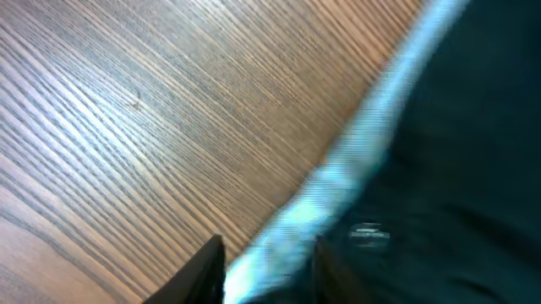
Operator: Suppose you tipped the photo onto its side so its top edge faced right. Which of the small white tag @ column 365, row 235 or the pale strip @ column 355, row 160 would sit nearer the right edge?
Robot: The pale strip
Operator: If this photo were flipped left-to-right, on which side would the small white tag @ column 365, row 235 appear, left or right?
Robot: Left
